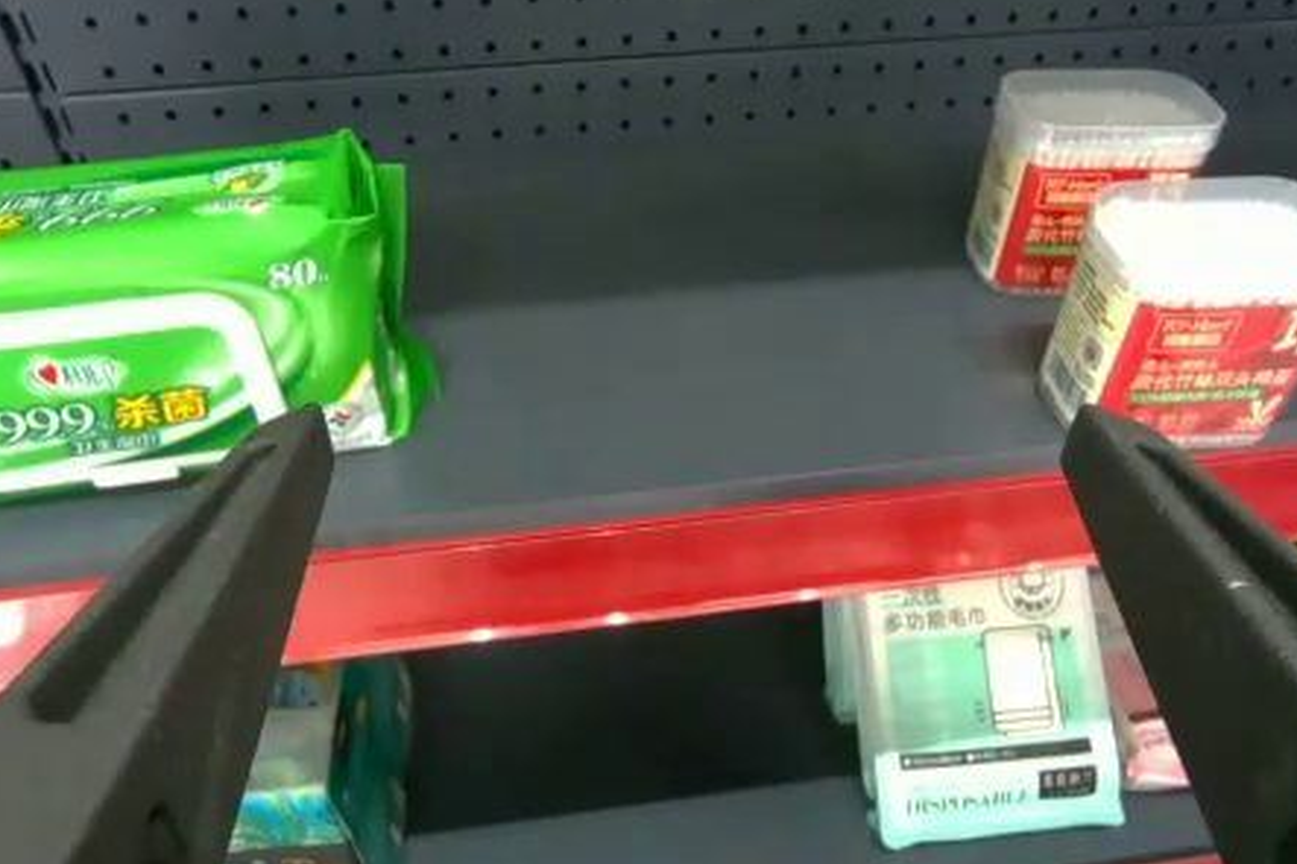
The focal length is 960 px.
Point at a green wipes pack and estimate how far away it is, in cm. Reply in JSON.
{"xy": [51, 326], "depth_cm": 29.2}
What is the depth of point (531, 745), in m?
0.710
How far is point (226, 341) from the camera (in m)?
0.306
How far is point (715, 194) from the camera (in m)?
0.510
